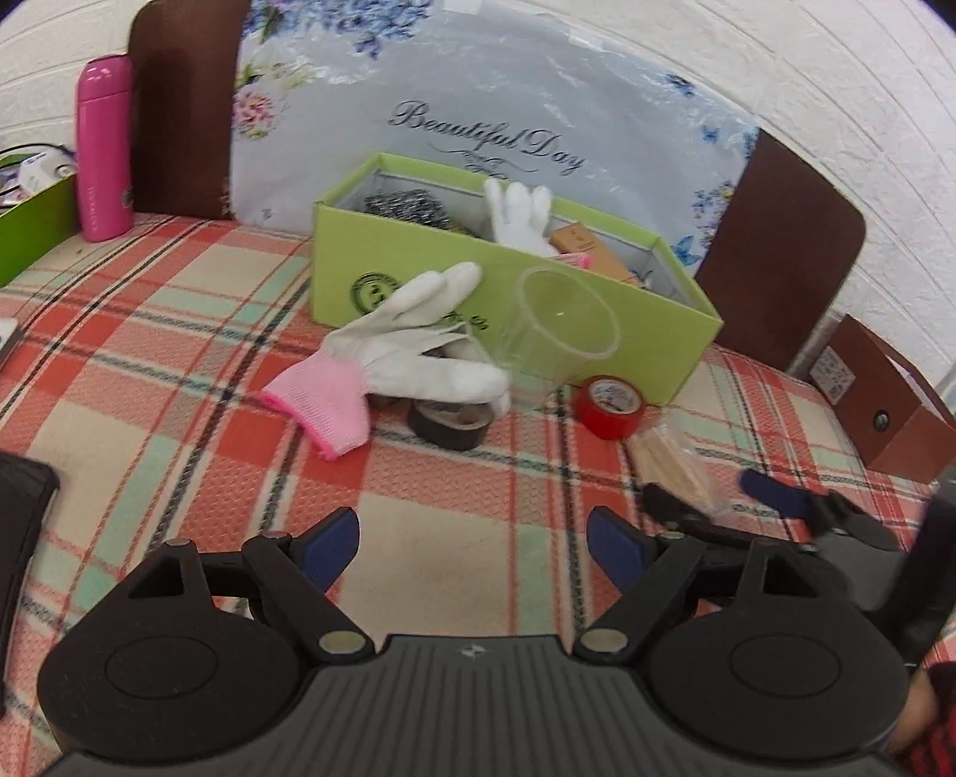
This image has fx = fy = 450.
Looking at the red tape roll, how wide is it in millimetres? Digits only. 47
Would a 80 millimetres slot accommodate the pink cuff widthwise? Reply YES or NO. YES
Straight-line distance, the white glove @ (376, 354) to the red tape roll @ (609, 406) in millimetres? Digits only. 152
